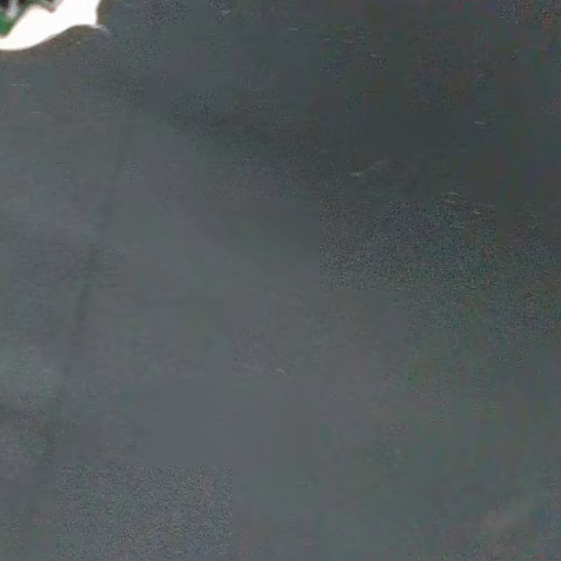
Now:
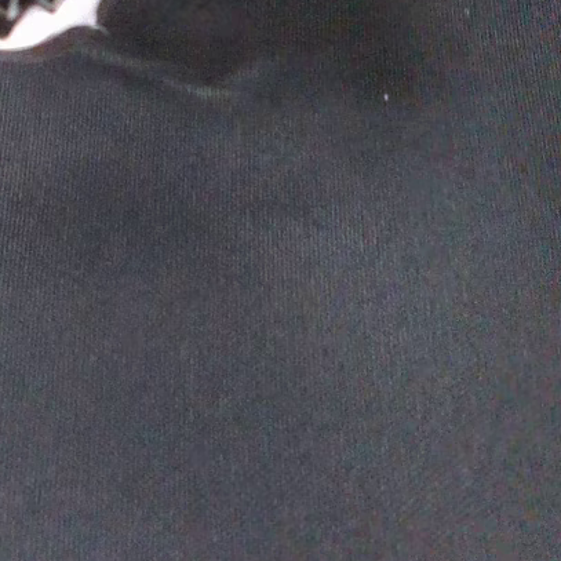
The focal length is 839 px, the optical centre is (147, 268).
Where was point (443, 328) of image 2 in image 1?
[286, 461]
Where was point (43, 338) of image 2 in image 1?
[142, 429]
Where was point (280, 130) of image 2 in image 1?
[243, 365]
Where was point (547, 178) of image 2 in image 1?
[335, 411]
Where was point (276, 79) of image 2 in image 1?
[245, 343]
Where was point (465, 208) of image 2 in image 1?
[303, 416]
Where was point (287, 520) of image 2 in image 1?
[218, 519]
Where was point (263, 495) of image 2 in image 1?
[212, 508]
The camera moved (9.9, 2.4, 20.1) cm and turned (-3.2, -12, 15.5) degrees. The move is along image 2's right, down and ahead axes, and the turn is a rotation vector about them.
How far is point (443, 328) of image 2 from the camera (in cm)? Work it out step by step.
Match in image 1: (286, 461)
Lens distortion: small
Corrected for the turn = (286, 461) rotated by (3.2, 12, -15.5) degrees = (515, 353)
Shift in x = 515 - 443 = 72 px
Pixels from centre = 515 - 147 = 368 px
Depth = (focal length · move right - pixels from centre · move ahead) / shift = (839 · 9.9 - 368 · 20.1) / 72 = (8306.1 - 7396.8) / 72 = 909.3 / 72 = 12.6 cm
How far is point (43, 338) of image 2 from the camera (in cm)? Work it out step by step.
Match in image 1: (142, 429)
Lens distortion: small
Corrected for the turn = (142, 429) rotated by (3.2, 12, -15.5) degrees = (355, 356)
Shift in x = 355 - 43 = 312 px
Pixels from centre = 355 - 147 = 208 px
Depth = (focal length · move right - pixels from centre · move ahead) / shift = (839 · 9.9 - 208 · 20.1) / 312 = (8306.1 - 4180.8) / 312 = 4125.3 / 312 = 13.2 cm
